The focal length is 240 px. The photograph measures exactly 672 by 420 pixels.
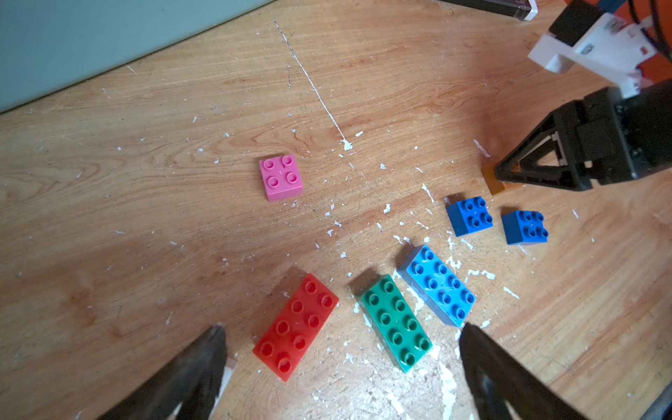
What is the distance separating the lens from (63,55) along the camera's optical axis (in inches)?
7.33

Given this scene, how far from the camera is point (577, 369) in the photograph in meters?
0.23

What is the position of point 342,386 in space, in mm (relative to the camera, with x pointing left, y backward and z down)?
(-3, -188, 137)

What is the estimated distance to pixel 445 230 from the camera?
0.818ft

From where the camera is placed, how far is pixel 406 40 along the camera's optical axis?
326mm

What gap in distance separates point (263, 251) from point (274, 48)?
0.22 metres

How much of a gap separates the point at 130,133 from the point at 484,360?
0.952 feet

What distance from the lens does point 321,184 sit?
0.23 meters

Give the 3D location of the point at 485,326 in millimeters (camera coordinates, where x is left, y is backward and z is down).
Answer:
(-142, -228, 111)

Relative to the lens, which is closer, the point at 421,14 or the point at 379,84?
the point at 379,84

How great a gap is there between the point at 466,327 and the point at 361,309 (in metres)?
0.13

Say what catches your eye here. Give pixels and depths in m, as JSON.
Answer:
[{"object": "red brick", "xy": [296, 328], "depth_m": 0.176}]

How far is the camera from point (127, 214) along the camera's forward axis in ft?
0.62

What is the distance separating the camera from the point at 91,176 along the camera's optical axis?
0.19m

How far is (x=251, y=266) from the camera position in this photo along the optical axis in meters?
0.20

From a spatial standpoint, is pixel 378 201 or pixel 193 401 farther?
pixel 378 201

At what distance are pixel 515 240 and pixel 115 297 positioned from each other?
0.36 meters

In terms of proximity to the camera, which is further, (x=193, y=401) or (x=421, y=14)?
(x=421, y=14)
